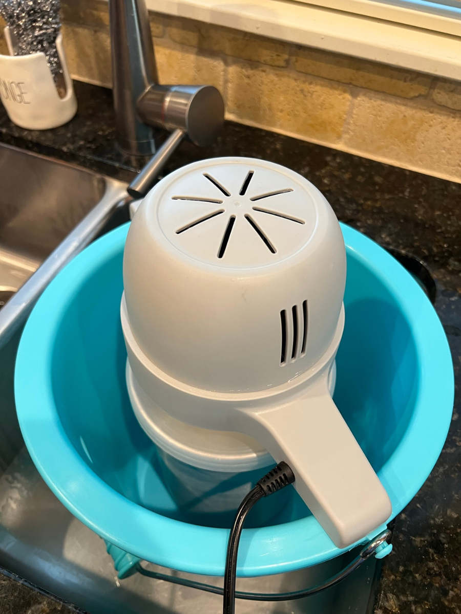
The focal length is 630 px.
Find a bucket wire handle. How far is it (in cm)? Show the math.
Location: (283, 596)
Edges: (142, 574), (386, 545)
Size in pixels = √((386 - 142)² + (574 - 545)²) = 246 px
Real size ≈ 15.5 cm
Depth = focal length × real size / size in pixels = 630 × 15.5 / 246 = 39.7 cm
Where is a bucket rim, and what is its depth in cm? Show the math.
Location: (199, 538)
Edges: (27, 446), (448, 418)
Size in pixels = √((448 - 27)² + (446 - 418)²) = 422 px
Real size ≈ 24.5 cm
Depth = focal length × real size / size in pixels = 630 × 24.5 / 422 = 36.6 cm
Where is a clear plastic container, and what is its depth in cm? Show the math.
Location: (206, 466)
Edges: (126, 383), (273, 521)
Size in pixels = √((273 - 126)² + (521 - 383)²) = 202 px
Real size ≈ 13.5 cm
Depth = focal length × real size / size in pixels = 630 × 13.5 / 202 = 42.1 cm
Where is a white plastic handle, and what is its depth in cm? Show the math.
Location: (325, 463)
Edges: (286, 404), (370, 531)
Size in pixels = √((370 - 286)² + (531 - 404)²) = 152 px
Real size ≈ 7.9 cm
Depth = focal length × real size / size in pixels = 630 × 7.9 / 152 = 32.7 cm
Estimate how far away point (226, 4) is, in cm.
55.4
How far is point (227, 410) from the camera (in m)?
0.342
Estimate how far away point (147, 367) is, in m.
0.350
